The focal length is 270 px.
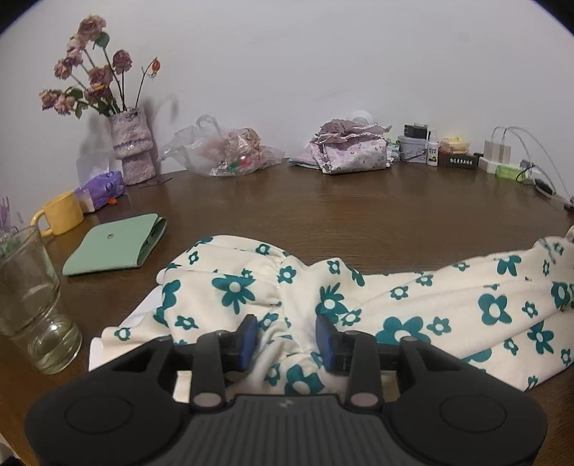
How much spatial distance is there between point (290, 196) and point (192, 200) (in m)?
0.186

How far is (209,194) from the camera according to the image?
0.484 m

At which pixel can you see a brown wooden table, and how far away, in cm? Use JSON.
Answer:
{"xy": [359, 222], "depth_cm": 32.5}

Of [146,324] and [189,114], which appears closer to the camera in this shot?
[146,324]

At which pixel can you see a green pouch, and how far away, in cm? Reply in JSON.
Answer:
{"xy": [111, 247], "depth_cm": 29.6}

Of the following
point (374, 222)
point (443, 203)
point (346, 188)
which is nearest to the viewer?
point (374, 222)

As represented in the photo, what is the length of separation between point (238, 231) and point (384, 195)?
0.778 ft

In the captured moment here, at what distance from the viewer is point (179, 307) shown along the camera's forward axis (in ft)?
0.510

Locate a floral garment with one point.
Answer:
[413,305]

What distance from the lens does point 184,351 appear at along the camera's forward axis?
9.0 centimetres

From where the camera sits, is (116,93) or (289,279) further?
(116,93)

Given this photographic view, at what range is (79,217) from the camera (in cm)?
48.2

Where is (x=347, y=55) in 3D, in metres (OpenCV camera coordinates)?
(0.157, -0.541, 0.538)

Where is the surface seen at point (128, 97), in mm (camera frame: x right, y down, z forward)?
(-506, -516, 617)

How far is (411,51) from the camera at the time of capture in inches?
19.44

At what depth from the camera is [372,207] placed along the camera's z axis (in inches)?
14.24

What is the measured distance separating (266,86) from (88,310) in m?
0.680

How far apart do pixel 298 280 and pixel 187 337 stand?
0.083 metres

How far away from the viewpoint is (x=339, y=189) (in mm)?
438

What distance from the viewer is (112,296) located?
0.235m
